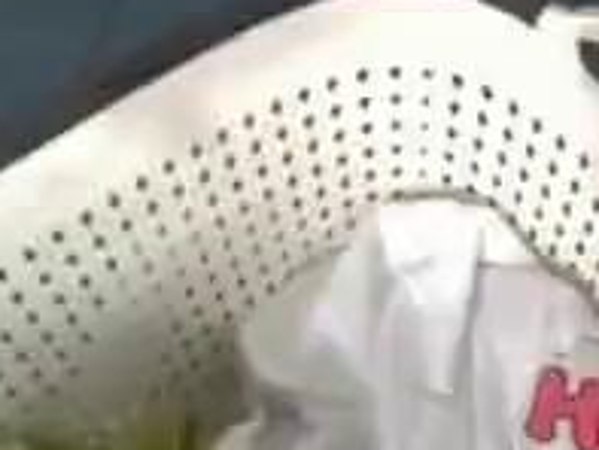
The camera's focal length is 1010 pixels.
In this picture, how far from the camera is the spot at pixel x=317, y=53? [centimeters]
39.5 centimetres
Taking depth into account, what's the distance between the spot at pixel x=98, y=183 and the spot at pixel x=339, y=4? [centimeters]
10.9 centimetres
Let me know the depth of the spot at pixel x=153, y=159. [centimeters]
39.3 centimetres
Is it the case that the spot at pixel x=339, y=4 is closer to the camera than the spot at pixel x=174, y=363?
Yes
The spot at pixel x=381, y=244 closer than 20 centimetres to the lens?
No
